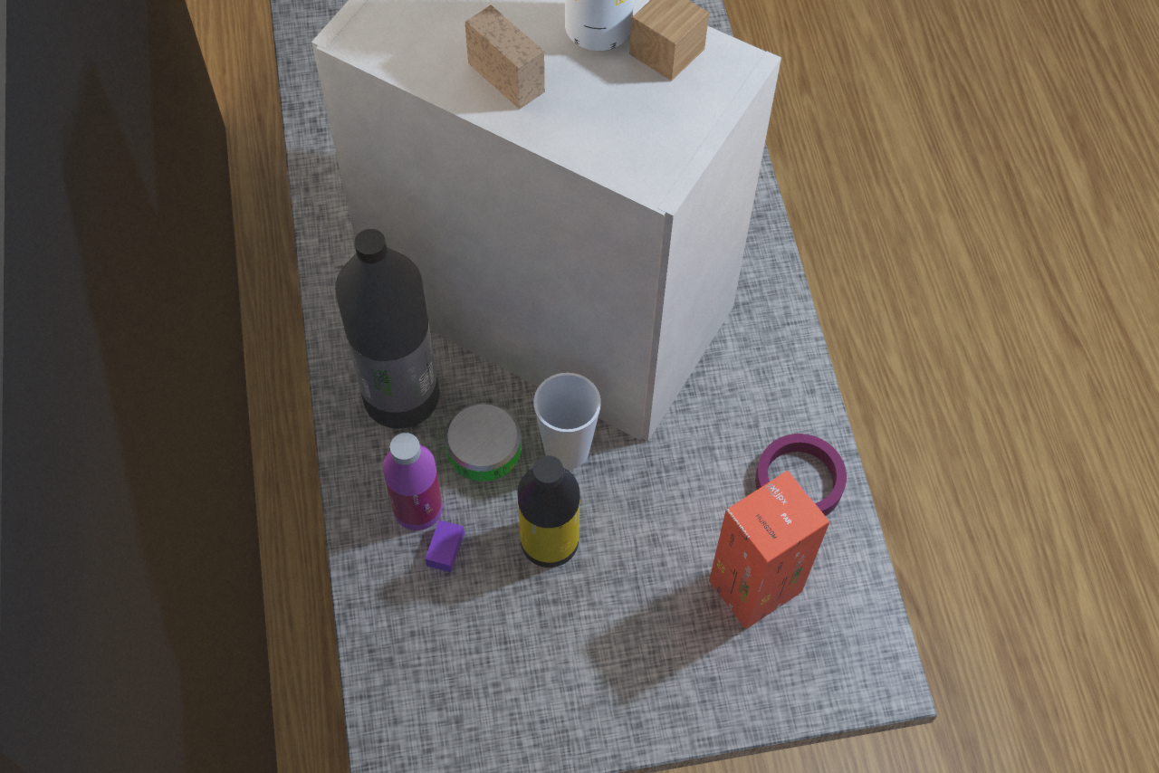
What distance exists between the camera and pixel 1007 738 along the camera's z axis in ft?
7.945

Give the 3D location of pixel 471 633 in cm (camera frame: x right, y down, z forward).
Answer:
(-11.4, 26.1, 155.7)

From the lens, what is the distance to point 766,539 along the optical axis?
1.407 m

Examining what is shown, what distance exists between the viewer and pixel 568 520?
1.500 m

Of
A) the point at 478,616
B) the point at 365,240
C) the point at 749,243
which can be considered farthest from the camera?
the point at 749,243

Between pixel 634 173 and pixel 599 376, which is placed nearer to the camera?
pixel 634 173

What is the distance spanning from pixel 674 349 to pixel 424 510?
317 mm

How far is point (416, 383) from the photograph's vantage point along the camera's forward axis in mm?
1598

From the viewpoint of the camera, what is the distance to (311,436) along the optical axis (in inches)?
105.34

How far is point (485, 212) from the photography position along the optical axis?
1445mm

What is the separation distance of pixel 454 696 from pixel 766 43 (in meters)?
1.994

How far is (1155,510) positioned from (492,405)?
150.0cm

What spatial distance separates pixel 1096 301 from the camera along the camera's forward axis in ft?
9.288

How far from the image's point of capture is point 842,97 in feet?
10.063

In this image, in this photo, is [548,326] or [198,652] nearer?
[548,326]

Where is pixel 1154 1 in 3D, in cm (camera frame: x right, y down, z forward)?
(125.2, -83.8, 320.4)

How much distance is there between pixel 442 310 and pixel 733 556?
45.1 centimetres
